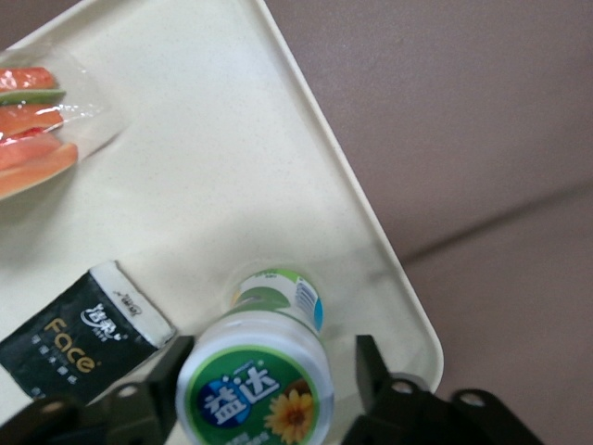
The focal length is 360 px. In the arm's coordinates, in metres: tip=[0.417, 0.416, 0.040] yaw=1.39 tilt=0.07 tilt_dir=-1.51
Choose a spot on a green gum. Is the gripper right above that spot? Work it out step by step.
Green gum: at (254, 390)
Spot straight below the gripper: (278, 345)
Offset right in the picture ≈ -0.002 m
Offset up in the picture ≈ 0.006 m (measured in the arm's xy plane; from this camera angle, the point appears below the landing spot)
Picture right, in the arm's axes = (cos(yaw), sin(yaw)) = (cos(1.39), sin(1.39)) = (0.180, 0.984)
Picture up, in the arm's axes = (-sin(yaw), cos(yaw)) = (-0.984, 0.180)
Move = offset right × picture right + offset up × picture up = -0.002 × (0.180, 0.984) + 0.006 × (-0.984, 0.180) = (-0.006, -0.001) m
Target = tip + move = (0.417, 0.416) + (-0.006, -0.001) = (0.411, 0.415) m
Distance to move = √((-0.006)² + (-0.001)²) = 0.006 m
Lined up (within 0.02 m)? 0.006 < 0.02, so yes
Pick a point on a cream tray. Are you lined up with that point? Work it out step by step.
Cream tray: at (184, 167)
Spot straight below the gripper: (278, 345)
Offset right in the picture ≈ -0.054 m
Offset up in the picture ≈ 0.079 m
Picture right, in the arm's axes = (cos(yaw), sin(yaw)) = (cos(1.39), sin(1.39)) = (0.180, 0.984)
Picture up, in the arm's axes = (-sin(yaw), cos(yaw)) = (-0.984, 0.180)
Move = offset right × picture right + offset up × picture up = -0.054 × (0.180, 0.984) + 0.079 × (-0.984, 0.180) = (-0.087, -0.039) m
Target = tip + move = (0.417, 0.416) + (-0.087, -0.039) = (0.330, 0.377) m
Distance to move = √((-0.087)² + (-0.039)²) = 0.095 m
Lined up (within 0.02 m)? 0.095 ≥ 0.02, so no
